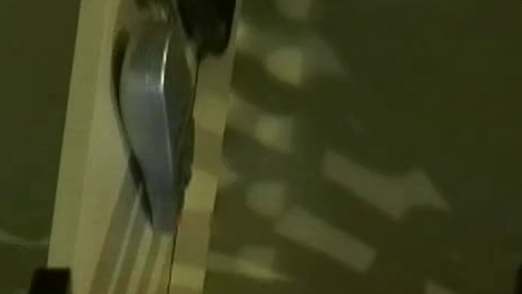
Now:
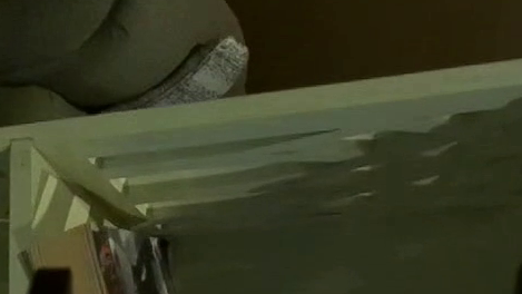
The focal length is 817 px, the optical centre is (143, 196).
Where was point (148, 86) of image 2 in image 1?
out of view
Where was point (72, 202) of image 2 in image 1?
out of view
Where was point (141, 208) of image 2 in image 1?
out of view
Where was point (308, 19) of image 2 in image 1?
out of view
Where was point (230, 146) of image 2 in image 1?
out of view
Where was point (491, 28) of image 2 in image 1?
out of view
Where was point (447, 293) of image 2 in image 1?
out of view
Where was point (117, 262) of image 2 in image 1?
out of view
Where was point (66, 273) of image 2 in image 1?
on the gripper
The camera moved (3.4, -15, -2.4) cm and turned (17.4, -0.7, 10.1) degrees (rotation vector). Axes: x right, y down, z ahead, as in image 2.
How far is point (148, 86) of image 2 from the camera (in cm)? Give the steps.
Same point in image 1: out of view, so can't triangulate
Estimated depth ≈ 172.3 cm
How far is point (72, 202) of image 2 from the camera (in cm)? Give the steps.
Same point in image 1: out of view, so can't triangulate
Estimated depth ≈ 44.9 cm
